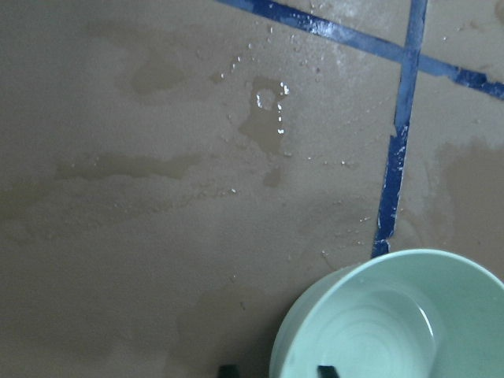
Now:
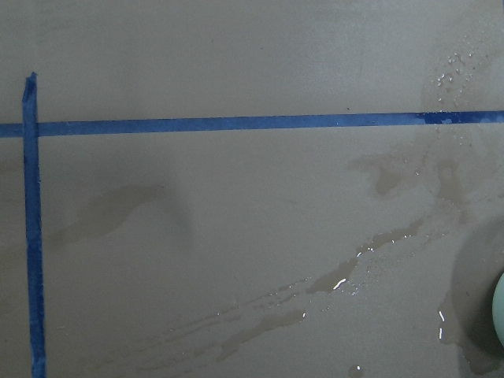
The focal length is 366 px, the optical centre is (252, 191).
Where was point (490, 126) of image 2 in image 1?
[357, 55]
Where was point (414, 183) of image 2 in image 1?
[204, 94]
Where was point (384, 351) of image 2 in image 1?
[49, 367]
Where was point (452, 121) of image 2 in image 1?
[297, 25]
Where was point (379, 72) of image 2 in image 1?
out of view
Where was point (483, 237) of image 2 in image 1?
[298, 219]
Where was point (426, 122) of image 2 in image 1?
[254, 10]
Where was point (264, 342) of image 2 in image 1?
out of view
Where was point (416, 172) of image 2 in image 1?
[212, 79]
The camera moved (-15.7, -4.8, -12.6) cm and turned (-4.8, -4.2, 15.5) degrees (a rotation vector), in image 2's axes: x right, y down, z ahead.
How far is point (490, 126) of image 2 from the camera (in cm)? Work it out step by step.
In image 1: (357, 55)
Lens distortion: small
With the camera's turn undone = (357, 55) rotated by (4.8, 4.2, -15.5) degrees = (344, -13)
Disparity in x = 344 - 490 = -146 px
Pixels from centre = 344 - 252 = 92 px
Depth = (focal length * move right - pixels from centre * move ahead) / disparity = (366 * (-15.7) - 92 * (-12.6)) / (-146) = (-5746.2 - (-1159.2)) / (-146) = -4587 / (-146) = 31.4 cm
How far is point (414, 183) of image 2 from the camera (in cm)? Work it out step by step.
In image 1: (204, 94)
Lens distortion: small
With the camera's turn undone = (204, 94) rotated by (4.8, 4.2, -15.5) degrees = (201, 75)
Disparity in x = 201 - 414 = -213 px
Pixels from centre = 201 - 252 = -51 px
Depth = (focal length * move right - pixels from centre * move ahead) / disparity = (366 * (-15.7) - (-51) * (-12.6)) / (-213) = (-5746.2 - 642.6) / (-213) = -6388.8 / (-213) = 30.0 cm
